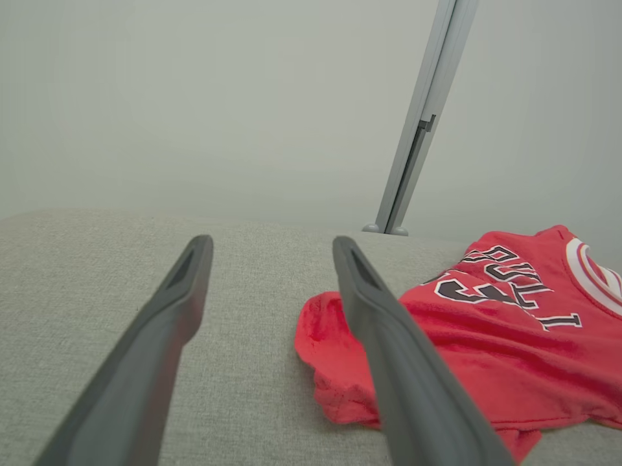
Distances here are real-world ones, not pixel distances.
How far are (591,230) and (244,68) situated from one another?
0.906 meters

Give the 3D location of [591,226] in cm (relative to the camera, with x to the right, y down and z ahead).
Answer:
(68.6, -1.5, 81.6)

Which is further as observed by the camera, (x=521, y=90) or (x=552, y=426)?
(x=521, y=90)

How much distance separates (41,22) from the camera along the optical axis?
0.532 metres

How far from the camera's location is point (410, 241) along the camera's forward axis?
1.488 ft

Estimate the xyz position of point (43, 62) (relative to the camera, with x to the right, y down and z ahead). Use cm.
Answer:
(-53.6, -34.3, 56.5)

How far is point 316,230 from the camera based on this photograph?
440 mm

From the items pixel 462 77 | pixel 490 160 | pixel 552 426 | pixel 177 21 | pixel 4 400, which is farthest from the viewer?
pixel 490 160

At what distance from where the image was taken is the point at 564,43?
611 mm

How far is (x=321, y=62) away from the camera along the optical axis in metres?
0.604

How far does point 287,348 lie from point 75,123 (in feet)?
2.296

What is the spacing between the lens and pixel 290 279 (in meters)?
0.324

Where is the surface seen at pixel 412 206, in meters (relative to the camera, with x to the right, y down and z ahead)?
(0.237, -0.063, 0.770)

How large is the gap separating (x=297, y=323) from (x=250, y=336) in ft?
0.135

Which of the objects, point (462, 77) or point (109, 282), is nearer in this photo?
point (109, 282)

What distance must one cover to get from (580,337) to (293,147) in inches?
21.89

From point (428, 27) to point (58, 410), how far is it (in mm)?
737

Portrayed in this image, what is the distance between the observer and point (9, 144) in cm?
63.9

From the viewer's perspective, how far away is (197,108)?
0.629 m

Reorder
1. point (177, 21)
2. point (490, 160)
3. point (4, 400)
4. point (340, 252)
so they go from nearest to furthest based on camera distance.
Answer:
point (340, 252) < point (4, 400) < point (177, 21) < point (490, 160)

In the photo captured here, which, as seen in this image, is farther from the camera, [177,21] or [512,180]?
[512,180]

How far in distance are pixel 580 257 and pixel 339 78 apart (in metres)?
0.481

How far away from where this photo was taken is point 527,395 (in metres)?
0.213
